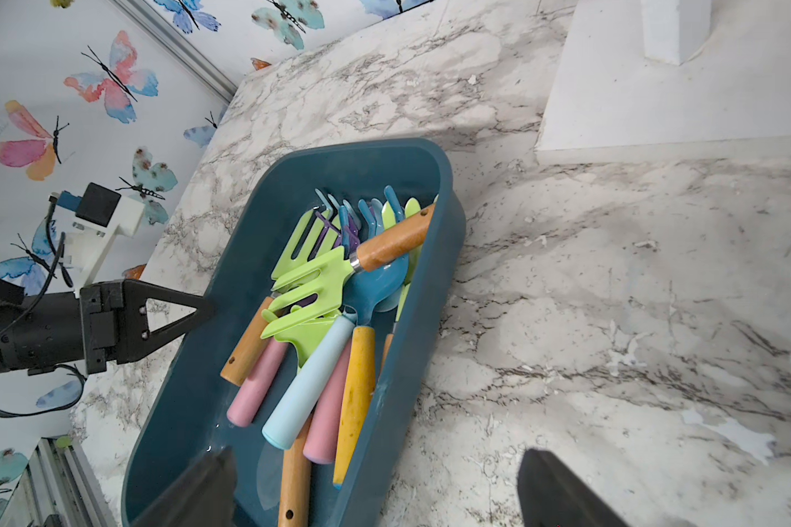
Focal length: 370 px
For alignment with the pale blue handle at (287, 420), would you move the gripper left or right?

The pale blue handle at (287, 420)? left.

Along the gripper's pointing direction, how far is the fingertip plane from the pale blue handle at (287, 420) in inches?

About 5.2 inches, forward only.

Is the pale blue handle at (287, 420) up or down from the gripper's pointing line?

It's down in the gripper's frame.

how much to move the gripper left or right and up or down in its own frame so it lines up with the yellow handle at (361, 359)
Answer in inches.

It's 0.2 inches left and 3.5 inches down in the gripper's frame.

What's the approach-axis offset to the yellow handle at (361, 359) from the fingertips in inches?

Around 5.8 inches to go.

